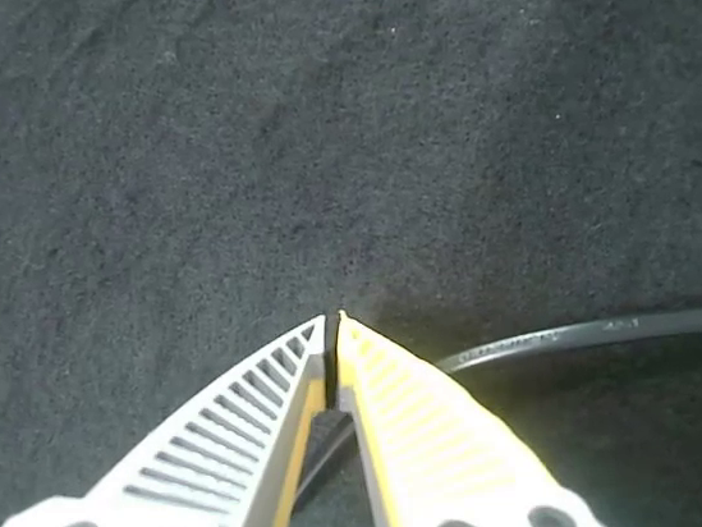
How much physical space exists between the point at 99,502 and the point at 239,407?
2.6 cm

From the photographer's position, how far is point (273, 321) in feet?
0.46

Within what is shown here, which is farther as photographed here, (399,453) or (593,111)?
(593,111)

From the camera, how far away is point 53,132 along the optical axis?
0.523 feet

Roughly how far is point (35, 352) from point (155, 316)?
0.04m

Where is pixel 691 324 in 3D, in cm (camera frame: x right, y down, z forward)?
(6.7, 1.2, 11.5)

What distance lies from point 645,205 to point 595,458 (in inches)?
2.08

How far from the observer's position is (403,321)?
0.434ft

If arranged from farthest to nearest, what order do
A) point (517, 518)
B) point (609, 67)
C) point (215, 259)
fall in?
point (215, 259)
point (609, 67)
point (517, 518)

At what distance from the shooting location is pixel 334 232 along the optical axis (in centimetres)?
13.7

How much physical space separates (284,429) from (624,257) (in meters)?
0.08

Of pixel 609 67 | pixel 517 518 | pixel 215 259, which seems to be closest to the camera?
pixel 517 518

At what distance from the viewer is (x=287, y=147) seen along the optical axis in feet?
0.46

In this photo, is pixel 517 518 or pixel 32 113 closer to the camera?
pixel 517 518

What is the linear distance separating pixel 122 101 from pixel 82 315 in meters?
0.06

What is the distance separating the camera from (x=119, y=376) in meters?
0.15

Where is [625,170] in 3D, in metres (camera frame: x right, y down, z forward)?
(0.056, -0.019, 0.118)

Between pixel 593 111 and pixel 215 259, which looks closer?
pixel 593 111

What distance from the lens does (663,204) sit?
0.382 ft

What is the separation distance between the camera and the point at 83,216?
0.514ft

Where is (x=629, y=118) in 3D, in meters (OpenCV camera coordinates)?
(0.057, -0.030, 0.118)

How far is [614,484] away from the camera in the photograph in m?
0.12
